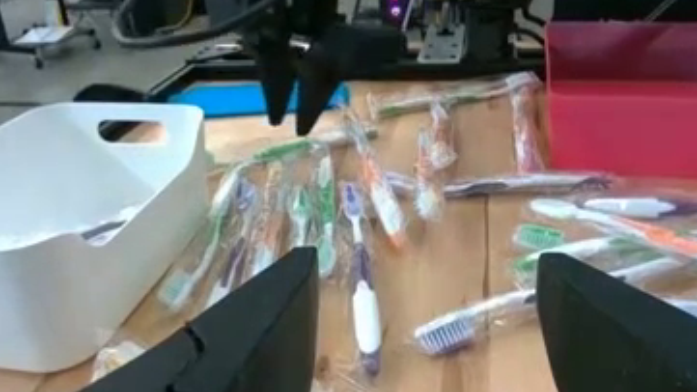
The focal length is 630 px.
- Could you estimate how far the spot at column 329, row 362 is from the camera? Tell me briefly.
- Depth: 13.5 inches.
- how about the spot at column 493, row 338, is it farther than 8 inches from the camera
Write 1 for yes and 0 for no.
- 1
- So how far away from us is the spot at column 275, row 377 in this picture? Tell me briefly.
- 3.1 inches from the camera.
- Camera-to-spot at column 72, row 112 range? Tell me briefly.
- 19.2 inches.
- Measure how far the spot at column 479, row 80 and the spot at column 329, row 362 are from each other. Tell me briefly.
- ~18.6 inches
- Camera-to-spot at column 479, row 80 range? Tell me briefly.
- Around 28.5 inches.
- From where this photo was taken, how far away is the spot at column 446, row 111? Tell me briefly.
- 24.9 inches, roughly.
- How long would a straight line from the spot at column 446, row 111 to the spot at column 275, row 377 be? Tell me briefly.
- ~22.7 inches
